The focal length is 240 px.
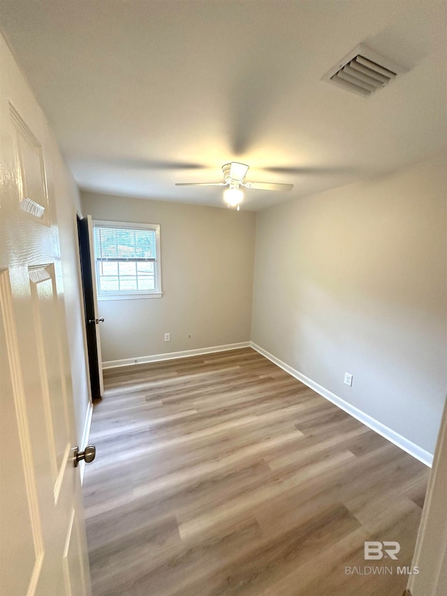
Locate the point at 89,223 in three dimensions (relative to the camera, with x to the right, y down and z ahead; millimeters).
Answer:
(-1331, -737, 2365)

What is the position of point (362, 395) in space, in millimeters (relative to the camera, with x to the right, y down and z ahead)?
(1429, 996, 2438)

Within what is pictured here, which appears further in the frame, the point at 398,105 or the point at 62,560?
the point at 398,105

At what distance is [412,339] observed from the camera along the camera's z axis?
2.00 meters

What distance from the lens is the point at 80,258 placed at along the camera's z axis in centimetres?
243

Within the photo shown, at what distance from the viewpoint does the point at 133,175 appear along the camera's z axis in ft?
7.55

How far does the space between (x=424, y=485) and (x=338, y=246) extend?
213 cm

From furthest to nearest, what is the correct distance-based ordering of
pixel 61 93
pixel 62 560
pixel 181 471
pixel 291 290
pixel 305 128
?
pixel 291 290
pixel 181 471
pixel 305 128
pixel 61 93
pixel 62 560

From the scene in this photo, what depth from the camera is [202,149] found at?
1.72 metres

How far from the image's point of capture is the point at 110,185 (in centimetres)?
268

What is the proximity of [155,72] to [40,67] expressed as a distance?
1.56 feet

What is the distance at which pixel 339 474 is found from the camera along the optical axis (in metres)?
1.82

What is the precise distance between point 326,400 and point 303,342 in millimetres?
732

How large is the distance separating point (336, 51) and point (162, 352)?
361 cm

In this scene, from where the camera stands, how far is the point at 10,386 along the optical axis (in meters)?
0.41

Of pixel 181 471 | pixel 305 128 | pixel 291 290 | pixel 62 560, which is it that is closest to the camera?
pixel 62 560

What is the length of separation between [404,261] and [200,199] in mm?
2417

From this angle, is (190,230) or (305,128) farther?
(190,230)

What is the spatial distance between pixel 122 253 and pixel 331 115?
2.82 metres

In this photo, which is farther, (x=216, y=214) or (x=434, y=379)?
(x=216, y=214)

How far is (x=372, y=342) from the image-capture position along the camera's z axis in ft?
7.63

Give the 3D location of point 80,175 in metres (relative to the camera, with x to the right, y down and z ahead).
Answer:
(-1.42, -1.21, 2.36)

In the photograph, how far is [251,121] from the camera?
1.38 m
